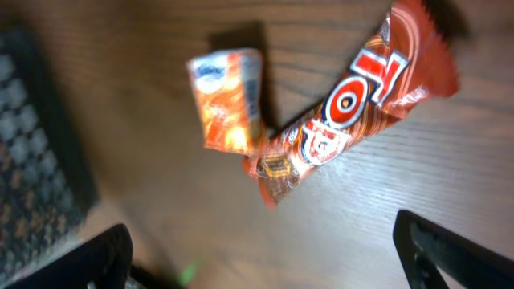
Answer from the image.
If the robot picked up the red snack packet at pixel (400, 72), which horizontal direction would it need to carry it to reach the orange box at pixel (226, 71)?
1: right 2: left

2: left

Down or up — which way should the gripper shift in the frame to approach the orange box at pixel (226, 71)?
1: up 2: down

1: up

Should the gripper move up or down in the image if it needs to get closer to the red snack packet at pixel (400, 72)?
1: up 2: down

1: up

